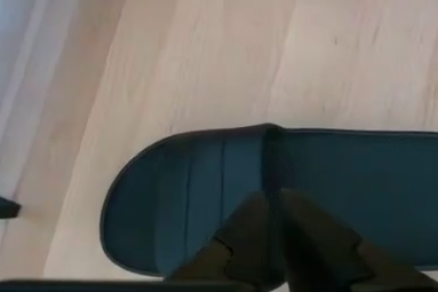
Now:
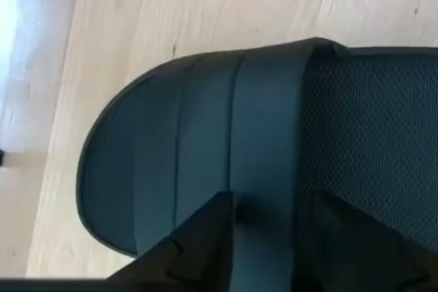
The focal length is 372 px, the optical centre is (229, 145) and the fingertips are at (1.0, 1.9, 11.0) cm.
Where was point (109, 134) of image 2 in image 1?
[130, 184]
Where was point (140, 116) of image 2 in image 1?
[160, 170]
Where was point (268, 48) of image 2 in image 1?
[239, 129]
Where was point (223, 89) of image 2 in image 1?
[217, 154]
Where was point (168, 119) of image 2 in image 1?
[182, 170]
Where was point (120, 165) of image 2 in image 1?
[138, 205]
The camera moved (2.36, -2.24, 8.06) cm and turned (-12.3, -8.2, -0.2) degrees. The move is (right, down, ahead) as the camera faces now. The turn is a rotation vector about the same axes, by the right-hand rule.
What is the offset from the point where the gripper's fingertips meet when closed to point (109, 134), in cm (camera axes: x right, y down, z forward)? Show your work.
Same point in image 1: (130, 184)
Lens distortion: small
With the camera's turn undone = (130, 184) rotated by (12.3, 8.2, 0.2) degrees = (185, 103)
Disparity in x = 185 - 109 = 76 px
Pixels from centre = 185 - 229 = -44 px
Depth = (focal length * move right - pixels from centre * move ahead) / disparity = (372 * 2.36 - (-44) * 8.06) / 76 = (877.92 - (-354.64)) / 76 = 1232.56 / 76 = 16.2 cm
Right of the camera = (x - centre x) * depth / focal length = (109 - 229) * 16.2 / 372 = -5.2 cm
Down from the camera = (y - centre y) * depth / focal length = (134 - 145) * 16.2 / 372 = -0.5 cm
Offset = (right, down, depth) - fingertips = (-5.2, -0.5, 16.2) - (1.0, 1.9, 11.0) = (-6.2, -2.4, 5.2) cm
Would the fingertips close on that exact spot? no
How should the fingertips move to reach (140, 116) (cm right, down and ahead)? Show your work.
Same point in image 1: (160, 170)
Lens distortion: small
With the camera's turn undone = (160, 170) rotated by (12.3, 8.2, 0.2) degrees = (214, 90)
Disparity in x = 214 - 140 = 74 px
Pixels from centre = 214 - 229 = -15 px
Depth = (focal length * move right - pixels from centre * move ahead) / disparity = (372 * 2.36 - (-15) * 8.06) / 74 = (877.92 - (-120.9)) / 74 = 998.82 / 74 = 13.5 cm
Right of the camera = (x - centre x) * depth / focal length = (140 - 229) * 13.5 / 372 = -3.2 cm
Down from the camera = (y - centre y) * depth / focal length = (116 - 145) * 13.5 / 372 = -1.1 cm
Offset = (right, down, depth) - fingertips = (-3.2, -1.1, 13.5) - (1.0, 1.9, 11.0) = (-4.2, -3.0, 2.5) cm
Would the fingertips close on that exact spot? no
